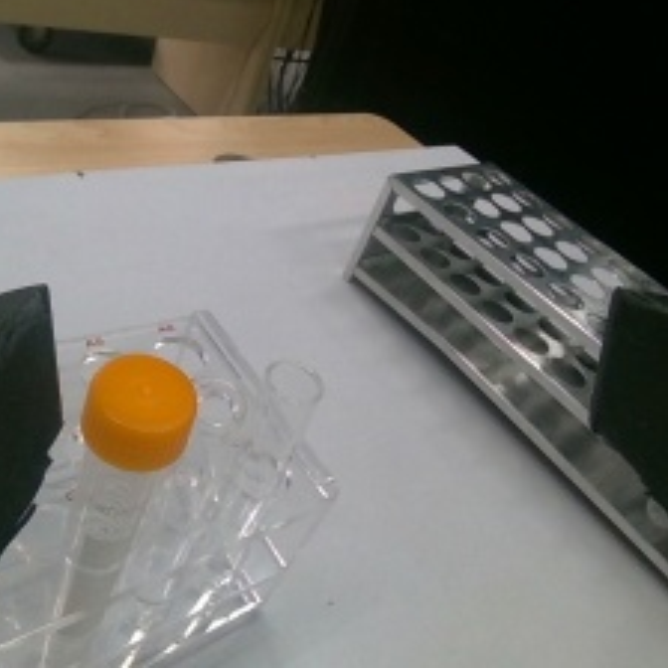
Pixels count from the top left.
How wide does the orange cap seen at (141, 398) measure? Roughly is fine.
2 cm
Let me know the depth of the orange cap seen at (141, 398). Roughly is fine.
12 cm
